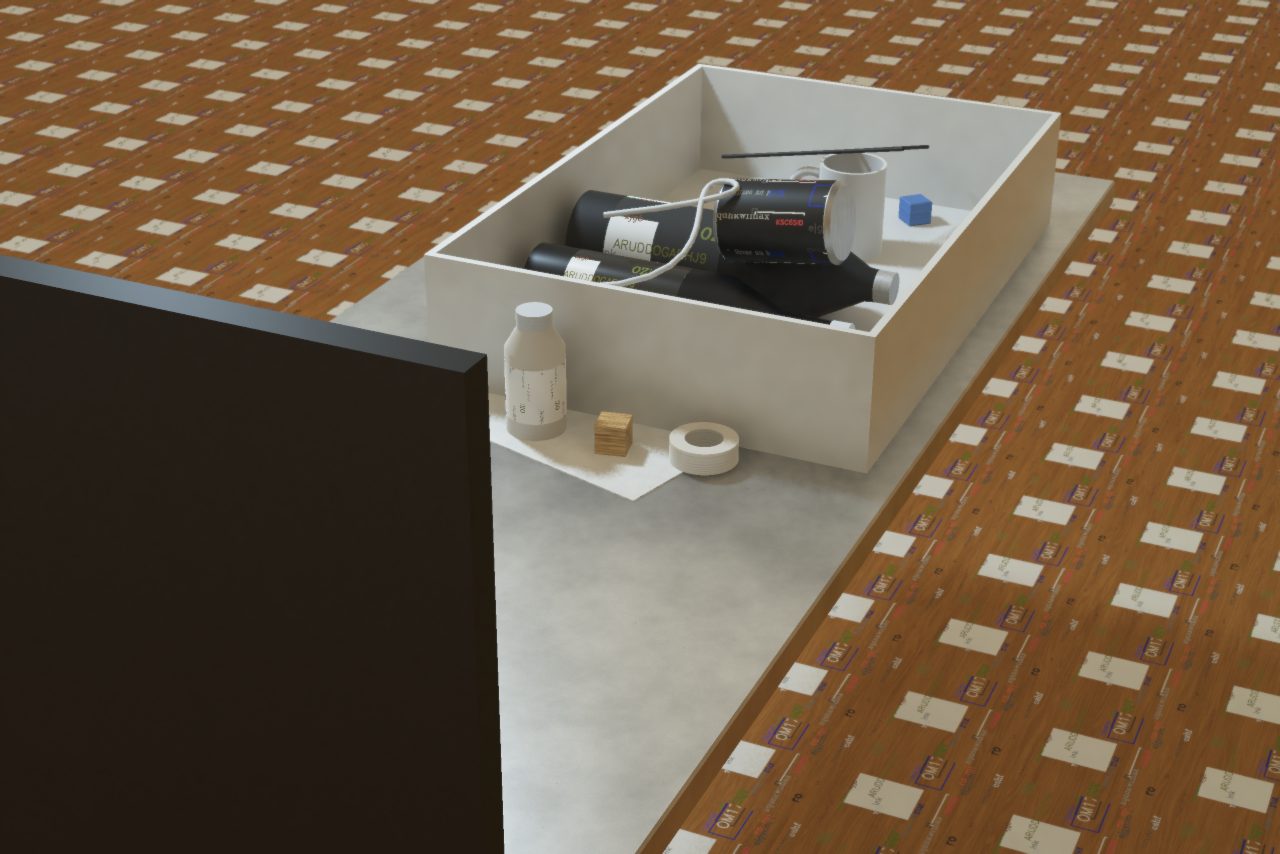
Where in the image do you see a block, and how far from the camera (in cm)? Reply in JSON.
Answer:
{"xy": [915, 210], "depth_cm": 205.6}

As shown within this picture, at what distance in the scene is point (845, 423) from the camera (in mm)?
1583

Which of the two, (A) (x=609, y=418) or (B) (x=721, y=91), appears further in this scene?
(B) (x=721, y=91)

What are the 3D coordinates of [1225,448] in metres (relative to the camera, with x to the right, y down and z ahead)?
(0.977, 0.036, 3.322)

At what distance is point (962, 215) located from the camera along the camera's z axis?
6.862ft

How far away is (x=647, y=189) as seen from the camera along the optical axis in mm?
2088

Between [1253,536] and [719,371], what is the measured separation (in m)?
1.713

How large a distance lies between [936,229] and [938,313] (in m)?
0.364

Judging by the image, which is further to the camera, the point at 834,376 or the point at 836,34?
the point at 836,34

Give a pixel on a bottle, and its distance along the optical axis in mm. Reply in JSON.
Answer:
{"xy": [535, 375], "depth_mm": 1611}

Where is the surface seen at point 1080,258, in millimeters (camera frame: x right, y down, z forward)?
(897, -343, 4056)

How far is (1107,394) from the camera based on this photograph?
3501 mm

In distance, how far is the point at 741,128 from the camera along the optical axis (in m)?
2.174

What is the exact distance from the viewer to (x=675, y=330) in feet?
5.289

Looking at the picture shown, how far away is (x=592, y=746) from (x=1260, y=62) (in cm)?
448.5

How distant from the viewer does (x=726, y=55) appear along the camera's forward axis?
17.400 feet

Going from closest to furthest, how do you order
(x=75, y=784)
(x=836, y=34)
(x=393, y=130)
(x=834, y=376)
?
1. (x=75, y=784)
2. (x=834, y=376)
3. (x=393, y=130)
4. (x=836, y=34)

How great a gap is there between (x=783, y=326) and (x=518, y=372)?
0.219 meters

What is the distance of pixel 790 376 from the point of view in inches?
62.42
